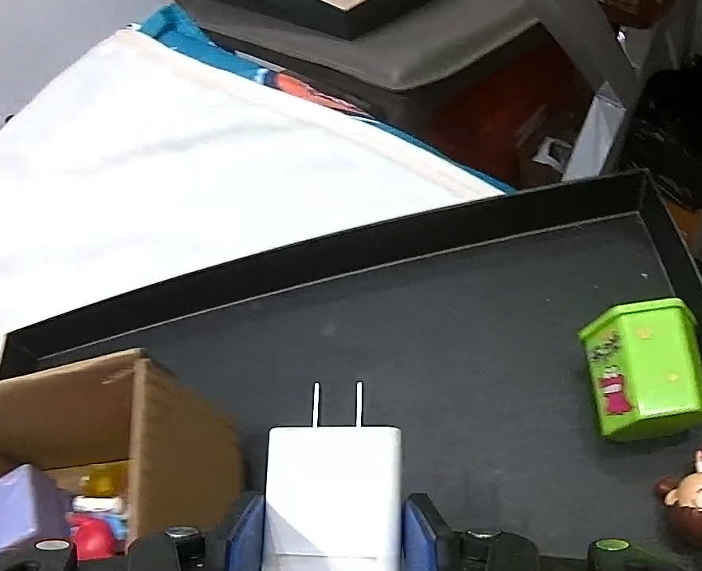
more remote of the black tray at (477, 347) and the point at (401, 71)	The point at (401, 71).
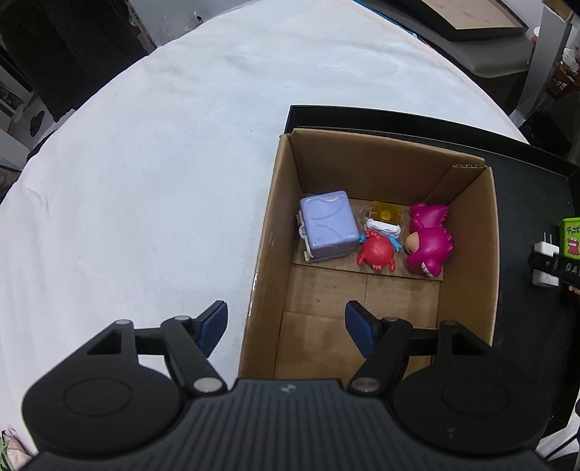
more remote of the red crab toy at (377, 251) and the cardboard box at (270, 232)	The red crab toy.
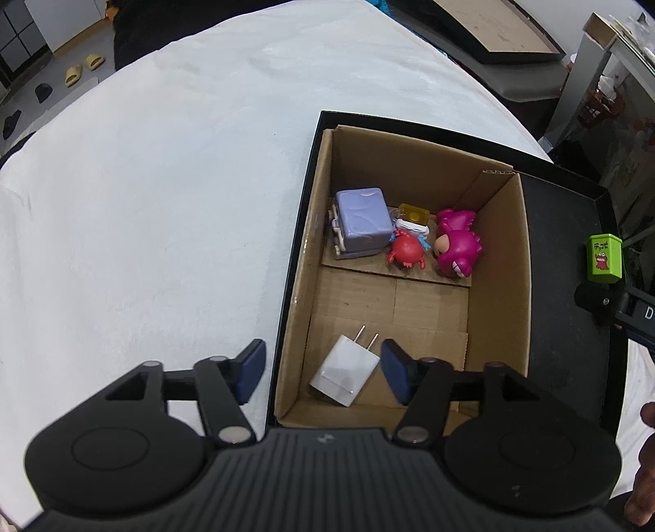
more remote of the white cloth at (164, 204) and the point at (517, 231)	The white cloth at (164, 204).
